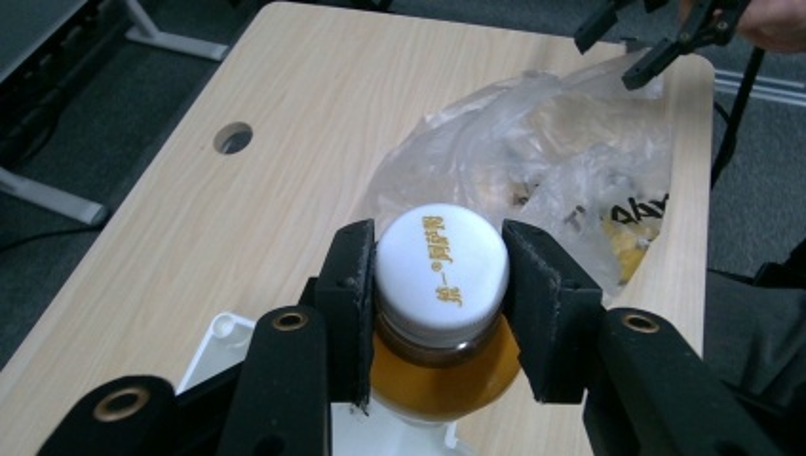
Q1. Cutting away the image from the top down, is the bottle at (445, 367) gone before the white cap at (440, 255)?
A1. No

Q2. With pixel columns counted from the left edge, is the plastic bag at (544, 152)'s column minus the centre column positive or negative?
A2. Positive

